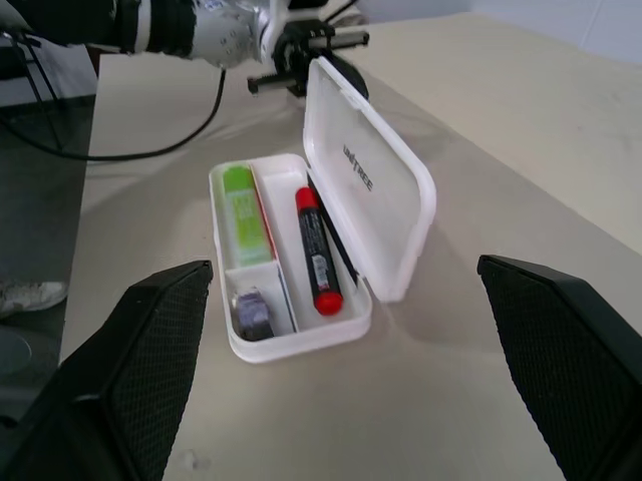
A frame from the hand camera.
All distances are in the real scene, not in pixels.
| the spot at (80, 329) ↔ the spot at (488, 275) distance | 24 centimeters |
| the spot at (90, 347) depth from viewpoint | 6 centimeters |
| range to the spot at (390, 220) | 22 centimeters |
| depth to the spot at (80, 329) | 24 centimeters |
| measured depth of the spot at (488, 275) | 10 centimeters |
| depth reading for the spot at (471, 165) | 36 centimeters |
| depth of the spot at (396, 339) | 23 centimeters |
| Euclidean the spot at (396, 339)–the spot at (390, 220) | 7 centimeters |
